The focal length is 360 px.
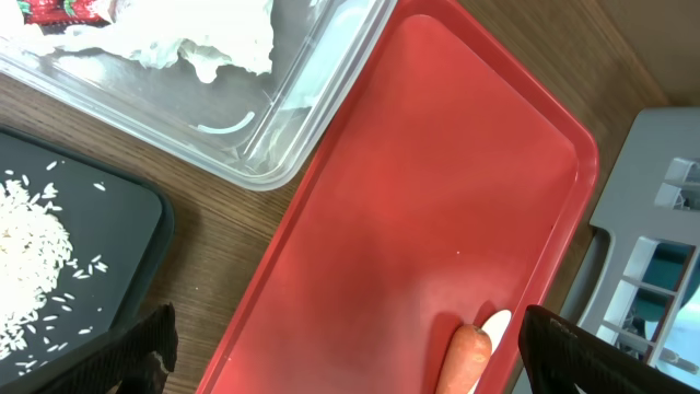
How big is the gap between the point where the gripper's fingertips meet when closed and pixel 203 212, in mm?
186

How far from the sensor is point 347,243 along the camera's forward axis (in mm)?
294

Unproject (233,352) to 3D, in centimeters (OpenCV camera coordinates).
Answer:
(-8.9, 11.7, 26.7)

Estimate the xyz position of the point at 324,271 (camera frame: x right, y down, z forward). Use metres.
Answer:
(-0.022, 0.060, 0.289)

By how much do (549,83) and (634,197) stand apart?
0.542 feet

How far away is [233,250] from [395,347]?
0.575 feet

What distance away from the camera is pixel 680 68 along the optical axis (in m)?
0.410

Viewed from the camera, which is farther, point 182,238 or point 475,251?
point 475,251

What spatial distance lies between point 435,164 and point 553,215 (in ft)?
0.564

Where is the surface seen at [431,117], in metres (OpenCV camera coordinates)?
(0.071, -0.070, 0.311)

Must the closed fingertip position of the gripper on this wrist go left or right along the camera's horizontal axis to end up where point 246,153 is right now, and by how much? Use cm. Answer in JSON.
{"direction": "left", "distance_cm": 7.2}

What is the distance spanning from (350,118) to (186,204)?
0.447 feet

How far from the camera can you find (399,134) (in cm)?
30.0

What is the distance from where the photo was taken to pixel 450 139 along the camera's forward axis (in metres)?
0.322

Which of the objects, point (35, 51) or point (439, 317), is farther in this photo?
point (439, 317)

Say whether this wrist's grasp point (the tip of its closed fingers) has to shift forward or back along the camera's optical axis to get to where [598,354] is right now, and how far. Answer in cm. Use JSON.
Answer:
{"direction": "back", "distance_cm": 2.8}

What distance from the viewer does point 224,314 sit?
264mm

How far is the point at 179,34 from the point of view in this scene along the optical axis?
0.198 metres

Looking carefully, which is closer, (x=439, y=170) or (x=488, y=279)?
(x=439, y=170)

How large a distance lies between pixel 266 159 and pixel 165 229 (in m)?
0.082

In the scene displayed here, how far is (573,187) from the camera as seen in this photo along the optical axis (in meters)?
0.394

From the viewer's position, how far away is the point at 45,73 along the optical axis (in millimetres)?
200

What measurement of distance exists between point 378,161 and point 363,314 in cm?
13.3

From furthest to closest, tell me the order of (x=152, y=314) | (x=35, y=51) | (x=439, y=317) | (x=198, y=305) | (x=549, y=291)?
(x=549, y=291) > (x=439, y=317) > (x=198, y=305) > (x=35, y=51) > (x=152, y=314)

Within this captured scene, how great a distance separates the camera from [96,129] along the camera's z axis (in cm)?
21.7

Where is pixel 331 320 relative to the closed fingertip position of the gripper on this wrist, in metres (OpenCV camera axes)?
(-0.015, 0.069, 0.202)

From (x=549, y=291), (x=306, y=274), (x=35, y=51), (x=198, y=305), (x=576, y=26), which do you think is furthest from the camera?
(x=549, y=291)
